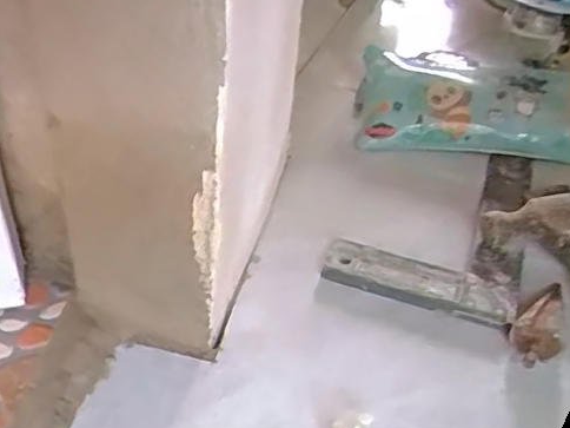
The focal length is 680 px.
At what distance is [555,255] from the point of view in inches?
18.92

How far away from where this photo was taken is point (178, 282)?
1.239 ft

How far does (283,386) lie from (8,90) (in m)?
0.223

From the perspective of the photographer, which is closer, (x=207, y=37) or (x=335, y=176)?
(x=207, y=37)

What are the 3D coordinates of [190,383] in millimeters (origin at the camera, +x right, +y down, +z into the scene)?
(-56, 99, 392)

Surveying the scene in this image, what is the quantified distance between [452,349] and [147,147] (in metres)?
0.233

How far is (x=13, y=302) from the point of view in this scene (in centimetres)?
39.3

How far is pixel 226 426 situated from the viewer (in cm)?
37.1

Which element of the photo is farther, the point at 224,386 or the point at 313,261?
the point at 313,261

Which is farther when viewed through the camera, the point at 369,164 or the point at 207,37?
the point at 369,164

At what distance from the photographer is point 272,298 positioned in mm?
455

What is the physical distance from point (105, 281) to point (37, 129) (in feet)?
0.312

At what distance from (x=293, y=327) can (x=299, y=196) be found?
133 mm

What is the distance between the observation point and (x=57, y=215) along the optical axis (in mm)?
410

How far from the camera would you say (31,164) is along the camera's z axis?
382 mm

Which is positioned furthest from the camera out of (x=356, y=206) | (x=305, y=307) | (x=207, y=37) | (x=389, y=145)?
(x=389, y=145)

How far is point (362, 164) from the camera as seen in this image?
0.574 m

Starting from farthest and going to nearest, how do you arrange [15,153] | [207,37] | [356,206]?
[356,206] > [15,153] > [207,37]

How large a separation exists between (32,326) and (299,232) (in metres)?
0.205

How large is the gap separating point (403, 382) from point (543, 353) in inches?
3.48

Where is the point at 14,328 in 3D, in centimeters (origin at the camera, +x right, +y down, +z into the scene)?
(-15.9, 6.7, 39.0)

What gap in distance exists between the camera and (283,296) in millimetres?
458

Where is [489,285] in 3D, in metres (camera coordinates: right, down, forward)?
(0.140, 0.049, 0.471)
